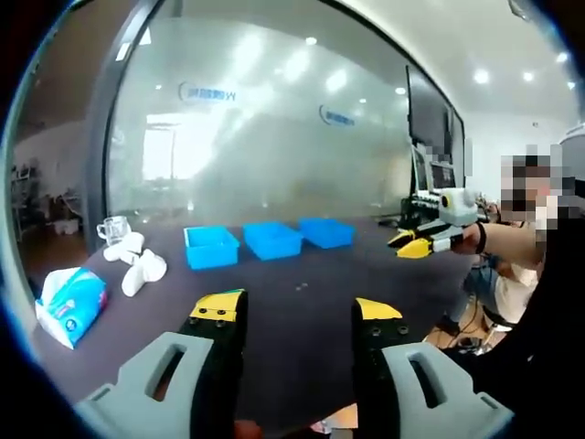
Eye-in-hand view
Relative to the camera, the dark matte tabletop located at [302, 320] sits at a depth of 9.6 inches.
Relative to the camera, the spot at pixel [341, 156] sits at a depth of 38.3 inches.
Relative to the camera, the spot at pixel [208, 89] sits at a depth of 23.2 inches.
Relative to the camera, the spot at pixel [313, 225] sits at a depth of 26.7 inches.
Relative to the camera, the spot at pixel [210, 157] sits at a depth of 25.9 inches.
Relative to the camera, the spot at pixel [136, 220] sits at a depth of 21.4 inches.
